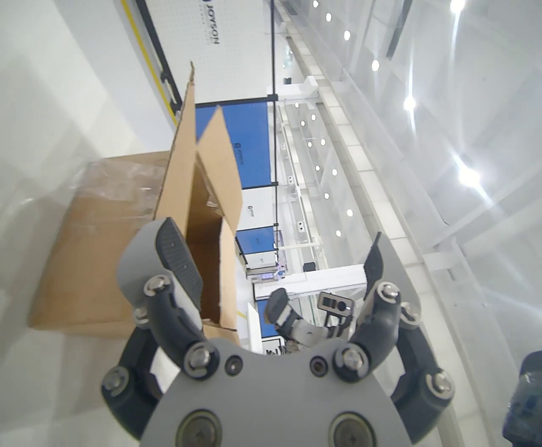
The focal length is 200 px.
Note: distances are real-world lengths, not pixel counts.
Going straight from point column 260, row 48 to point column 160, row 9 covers 2.8ft.
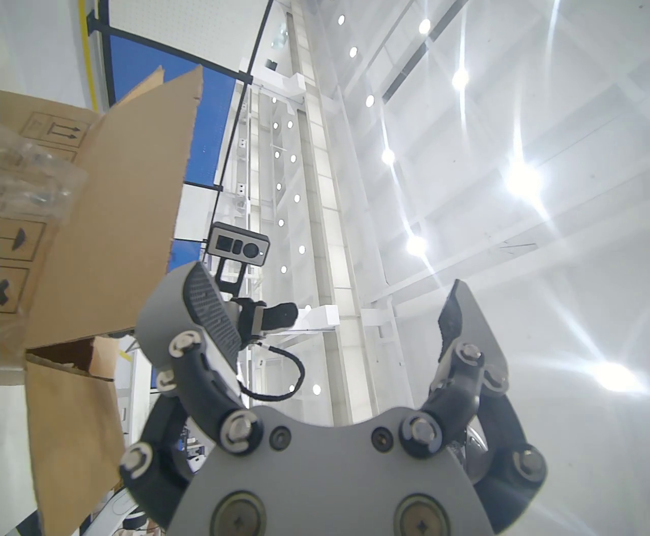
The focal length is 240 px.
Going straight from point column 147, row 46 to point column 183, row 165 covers 8.2ft.
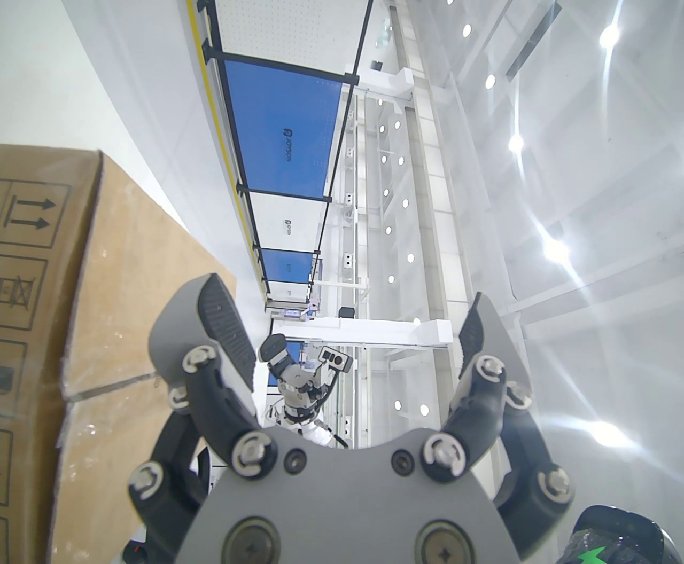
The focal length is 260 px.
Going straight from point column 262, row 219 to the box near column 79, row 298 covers 12.4ft.
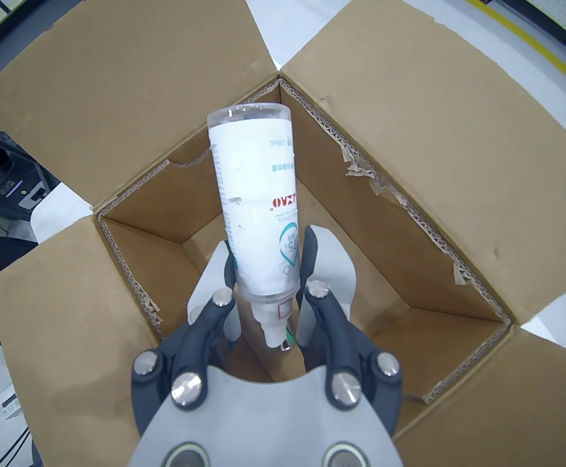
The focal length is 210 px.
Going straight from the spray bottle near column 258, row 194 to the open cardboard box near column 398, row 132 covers 0.5ft.
